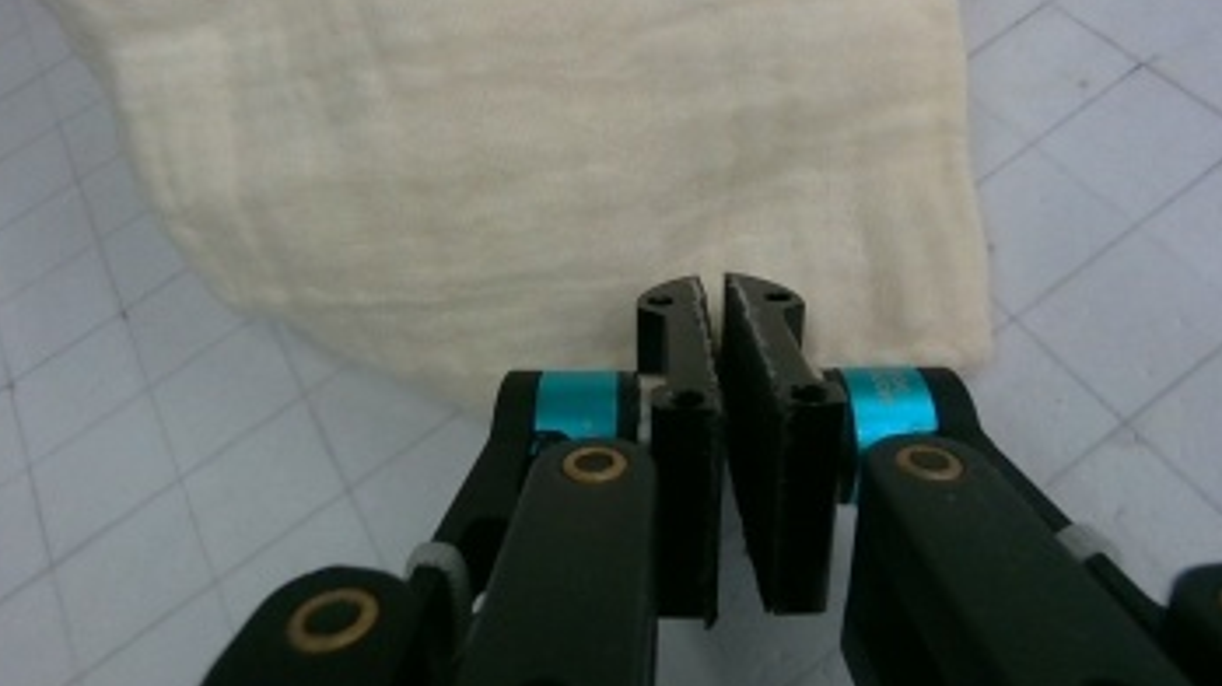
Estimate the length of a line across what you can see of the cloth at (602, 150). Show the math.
True span ≈ 13.9 cm
Edges: (127, 150), (964, 150)
Span in the image = 964 - 127 = 837 px
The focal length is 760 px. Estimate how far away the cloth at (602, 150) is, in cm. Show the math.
Depth = focal length · true span / span in the image = 760 · 13.9 / 837 = 12.6 cm
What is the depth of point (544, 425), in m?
0.081
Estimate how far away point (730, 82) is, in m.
0.119
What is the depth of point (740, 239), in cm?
11.3
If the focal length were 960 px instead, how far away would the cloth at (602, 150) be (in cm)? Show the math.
Depth = focal length · true span / span in the image = 960 · 13.9 / 837 = 15.9 cm
